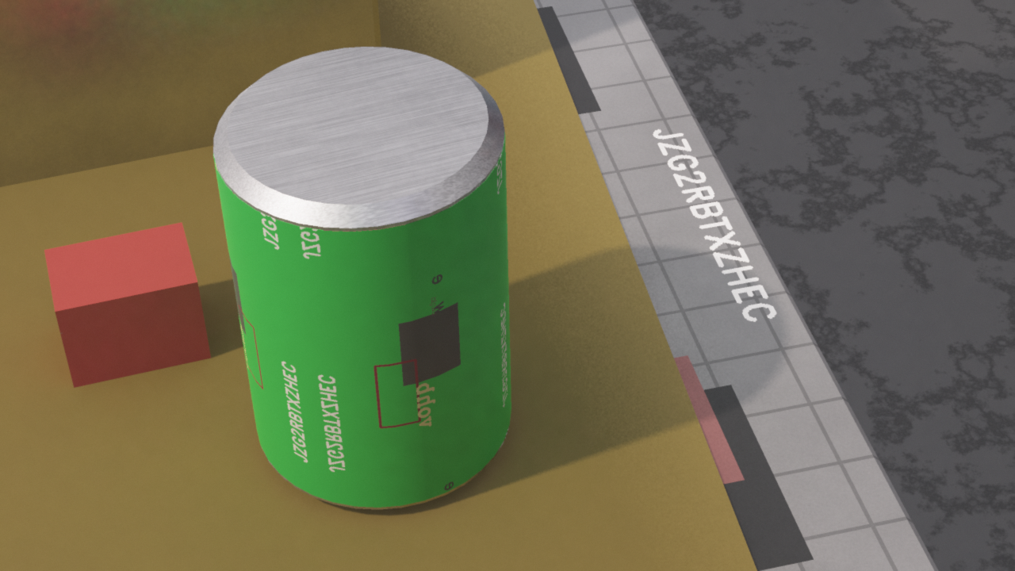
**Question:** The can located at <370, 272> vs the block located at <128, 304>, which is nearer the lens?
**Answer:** can

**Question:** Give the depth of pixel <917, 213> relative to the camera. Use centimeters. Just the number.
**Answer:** 156.0

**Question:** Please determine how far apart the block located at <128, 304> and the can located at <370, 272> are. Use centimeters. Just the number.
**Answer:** 11.7

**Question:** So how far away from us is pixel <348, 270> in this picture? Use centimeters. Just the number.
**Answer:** 44.5

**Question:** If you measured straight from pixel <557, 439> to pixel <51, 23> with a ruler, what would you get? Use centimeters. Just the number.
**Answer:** 21.3

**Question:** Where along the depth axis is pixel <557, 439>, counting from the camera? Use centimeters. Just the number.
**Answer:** 52.8

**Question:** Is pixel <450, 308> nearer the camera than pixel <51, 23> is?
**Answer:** yes

